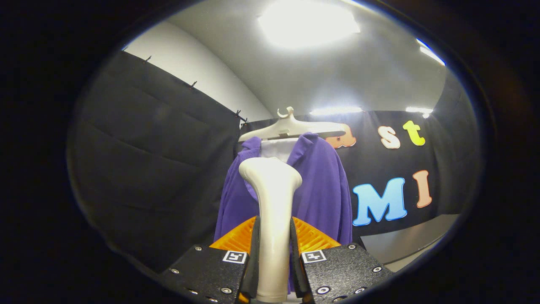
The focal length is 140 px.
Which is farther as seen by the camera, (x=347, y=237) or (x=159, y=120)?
(x=159, y=120)

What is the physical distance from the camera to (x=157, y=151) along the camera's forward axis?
590 millimetres

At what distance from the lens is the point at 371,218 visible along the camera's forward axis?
574 millimetres

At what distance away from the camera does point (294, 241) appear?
89 millimetres

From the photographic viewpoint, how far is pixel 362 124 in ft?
3.023

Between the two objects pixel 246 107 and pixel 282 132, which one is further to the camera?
pixel 246 107

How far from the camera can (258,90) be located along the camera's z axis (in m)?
2.645

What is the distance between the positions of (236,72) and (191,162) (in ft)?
7.486

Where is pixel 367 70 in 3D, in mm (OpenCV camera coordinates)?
(1585, -1698, 1484)

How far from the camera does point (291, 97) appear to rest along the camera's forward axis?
9.103 feet

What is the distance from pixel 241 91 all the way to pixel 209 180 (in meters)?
2.159

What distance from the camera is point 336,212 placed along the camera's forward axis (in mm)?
266

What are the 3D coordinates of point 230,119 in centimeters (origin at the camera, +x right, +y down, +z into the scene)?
(-43.9, -42.4, 127.0)

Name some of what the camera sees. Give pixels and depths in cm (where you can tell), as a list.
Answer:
- garment steamer (272, 211): 13.1 cm
- purple garment (325, 190): 29.6 cm
- white hanger (291, 126)

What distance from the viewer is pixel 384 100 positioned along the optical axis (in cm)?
198.7

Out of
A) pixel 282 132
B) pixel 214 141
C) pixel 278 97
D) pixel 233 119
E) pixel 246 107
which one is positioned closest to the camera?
pixel 282 132

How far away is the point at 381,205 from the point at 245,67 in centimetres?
282.8

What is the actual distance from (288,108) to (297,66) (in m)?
2.112
